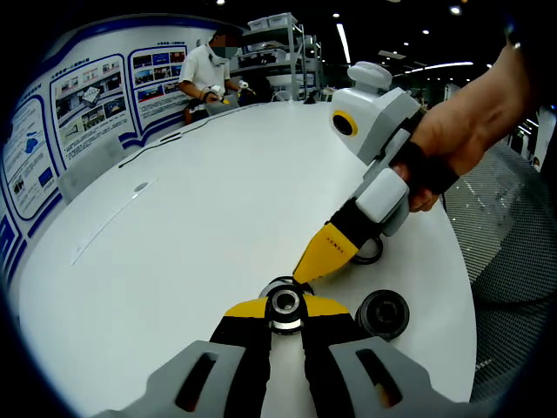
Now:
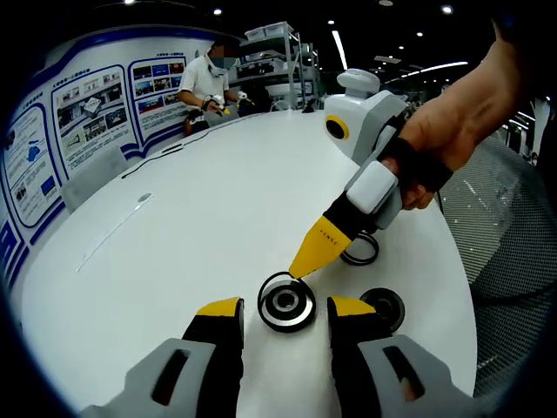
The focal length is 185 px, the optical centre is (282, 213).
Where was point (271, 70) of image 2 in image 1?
[274, 60]
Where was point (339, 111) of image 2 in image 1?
[349, 107]
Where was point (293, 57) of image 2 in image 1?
[296, 49]
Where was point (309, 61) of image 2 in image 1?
[312, 53]
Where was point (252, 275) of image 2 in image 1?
[251, 273]
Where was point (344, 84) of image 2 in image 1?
[354, 77]
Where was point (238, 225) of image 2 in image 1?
[237, 219]
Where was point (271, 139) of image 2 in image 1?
[273, 130]
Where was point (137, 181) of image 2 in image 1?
[134, 170]
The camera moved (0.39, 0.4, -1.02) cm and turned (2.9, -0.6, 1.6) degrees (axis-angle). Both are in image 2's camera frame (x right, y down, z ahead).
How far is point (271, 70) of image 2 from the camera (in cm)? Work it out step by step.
In image 1: (274, 60)
Lens distortion: too large to triangulate
Estimated depth ≈ 182.9 cm
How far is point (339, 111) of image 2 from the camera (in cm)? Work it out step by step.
In image 1: (349, 107)
Lens distortion: too large to triangulate
Estimated depth ≈ 13.7 cm
